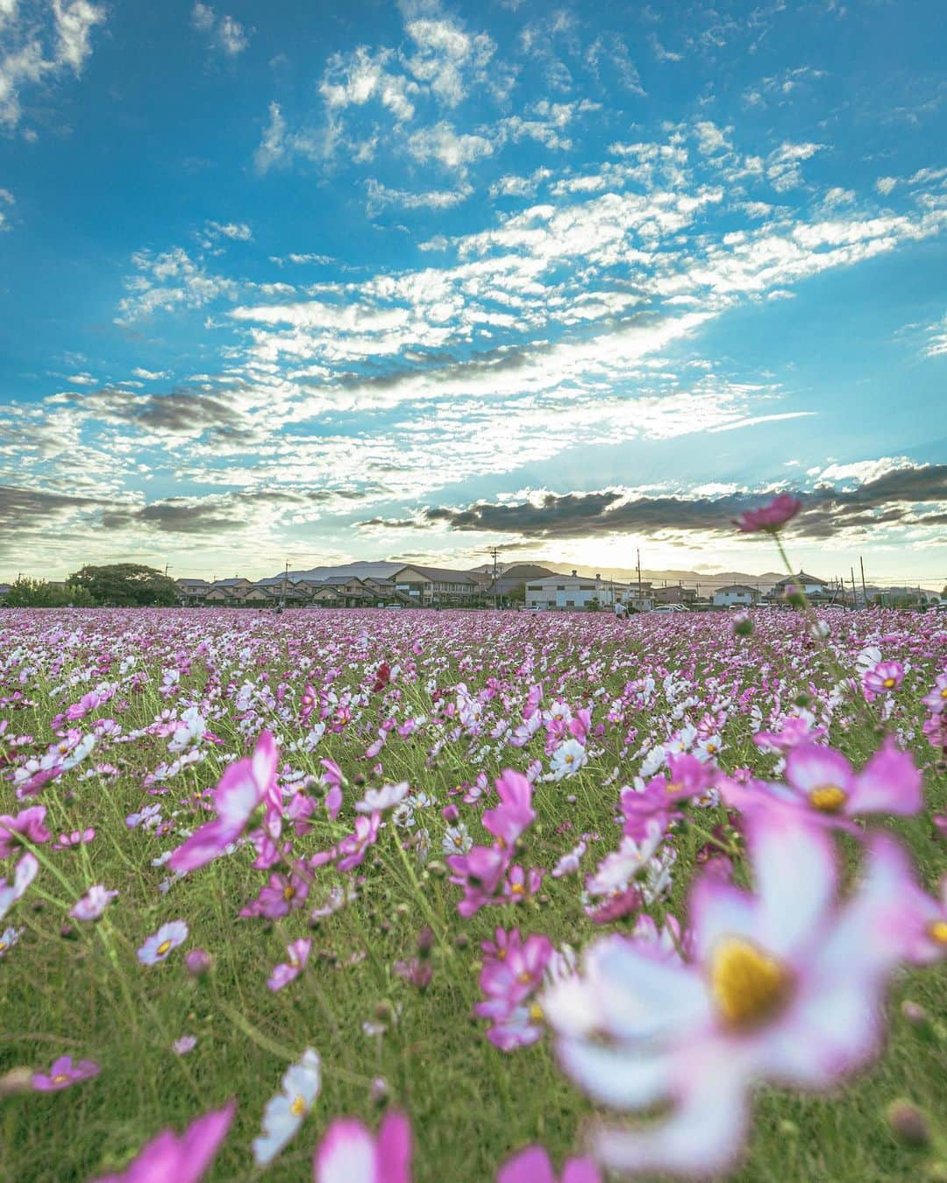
Query: what depth is the spot at pixel (717, 906) at
I need it in centimeters.
Result: 17.1
Query: The magenta cosmos flower @ (734, 1002) — depth? I need it in centimeters.
Result: 15.7
Query: depth of the yellow flower center @ (747, 983)
I need it in centimeters.
Result: 15.9
